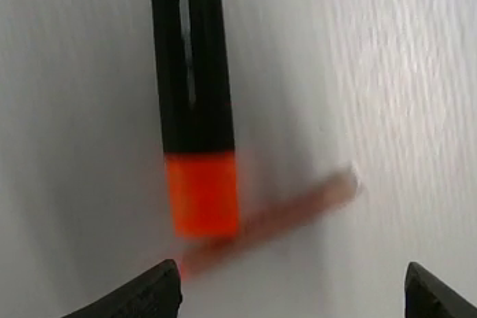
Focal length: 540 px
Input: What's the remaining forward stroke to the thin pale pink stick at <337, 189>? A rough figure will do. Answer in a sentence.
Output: The thin pale pink stick at <337, 189> lies ahead of the gripper tips, along the gripper axis, by 6 cm.
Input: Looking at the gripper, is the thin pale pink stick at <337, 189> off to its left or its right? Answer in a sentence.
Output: Aligning the TCP with the thin pale pink stick at <337, 189> requires a shift to the right.
